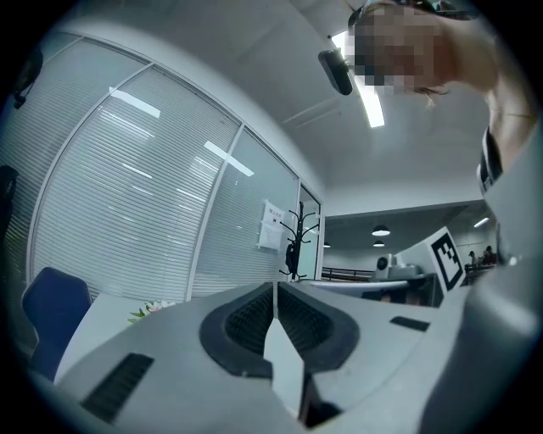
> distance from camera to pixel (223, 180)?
Approximately 96.4 centimetres.
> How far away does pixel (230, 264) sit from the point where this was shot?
Approximately 93.4 centimetres.
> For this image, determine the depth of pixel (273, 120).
Approximately 153.8 centimetres.
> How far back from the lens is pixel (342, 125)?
Approximately 194.2 centimetres.
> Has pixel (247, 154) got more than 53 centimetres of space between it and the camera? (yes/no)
Yes.
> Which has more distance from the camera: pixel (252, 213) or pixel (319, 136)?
Pixel (319, 136).
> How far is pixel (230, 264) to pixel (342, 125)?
Approximately 287.3 centimetres.
